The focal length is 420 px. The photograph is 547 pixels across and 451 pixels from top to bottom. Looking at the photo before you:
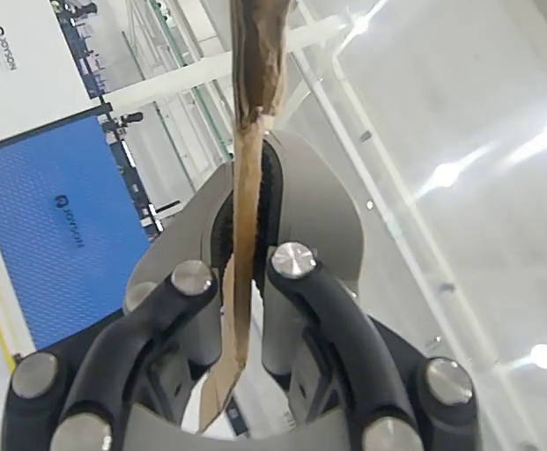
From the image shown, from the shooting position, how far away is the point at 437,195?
16.034 feet

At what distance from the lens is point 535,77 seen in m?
3.847

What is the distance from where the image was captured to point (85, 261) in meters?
3.073

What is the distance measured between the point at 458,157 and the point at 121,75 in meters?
3.814

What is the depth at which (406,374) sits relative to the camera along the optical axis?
80 mm

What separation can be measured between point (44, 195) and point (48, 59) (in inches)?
45.19

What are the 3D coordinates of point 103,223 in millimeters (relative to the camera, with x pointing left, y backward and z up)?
(1231, -3145, 16)

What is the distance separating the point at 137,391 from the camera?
2.90 inches

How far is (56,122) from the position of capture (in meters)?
3.134

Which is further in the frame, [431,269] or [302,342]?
[431,269]

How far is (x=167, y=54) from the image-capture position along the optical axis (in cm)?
479.8

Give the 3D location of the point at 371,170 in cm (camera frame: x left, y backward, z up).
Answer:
(-126.8, -519.7, 69.0)

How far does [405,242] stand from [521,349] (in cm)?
154.1

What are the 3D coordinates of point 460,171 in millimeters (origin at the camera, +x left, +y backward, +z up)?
(-2040, -4611, 596)

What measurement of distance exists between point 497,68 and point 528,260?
6.310 ft

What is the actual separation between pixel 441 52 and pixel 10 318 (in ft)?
15.016

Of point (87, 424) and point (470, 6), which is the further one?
point (470, 6)

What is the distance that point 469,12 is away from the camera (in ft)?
12.933

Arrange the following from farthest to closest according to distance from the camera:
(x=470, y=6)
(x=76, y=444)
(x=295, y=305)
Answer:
(x=470, y=6)
(x=295, y=305)
(x=76, y=444)

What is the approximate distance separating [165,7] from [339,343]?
5.632m

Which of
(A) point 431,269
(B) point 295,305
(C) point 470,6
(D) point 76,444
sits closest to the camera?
(D) point 76,444

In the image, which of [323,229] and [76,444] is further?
[323,229]

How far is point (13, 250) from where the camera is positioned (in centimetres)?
296.6
